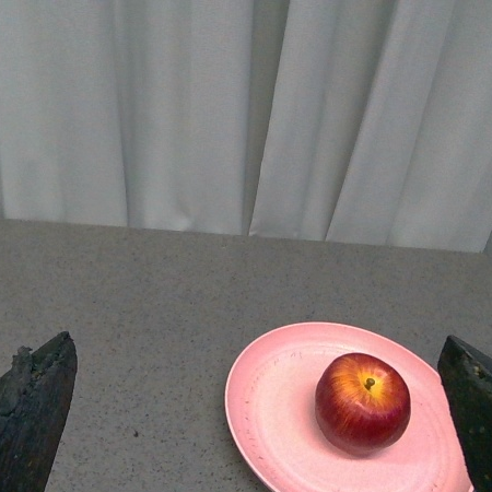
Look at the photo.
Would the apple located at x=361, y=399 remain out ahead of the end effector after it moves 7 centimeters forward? Yes.
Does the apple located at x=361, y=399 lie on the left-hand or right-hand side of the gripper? Right.
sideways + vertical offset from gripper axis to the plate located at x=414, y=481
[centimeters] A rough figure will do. Right: 16 centimeters; down: 27 centimeters.
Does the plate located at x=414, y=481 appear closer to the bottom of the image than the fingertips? Yes.
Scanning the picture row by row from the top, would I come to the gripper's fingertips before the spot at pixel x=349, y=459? Yes.
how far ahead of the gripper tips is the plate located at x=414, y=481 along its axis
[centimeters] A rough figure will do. 15 centimeters.
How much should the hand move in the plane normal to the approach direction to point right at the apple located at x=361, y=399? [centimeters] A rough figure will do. Right: 11 centimeters; down: 20 centimeters.
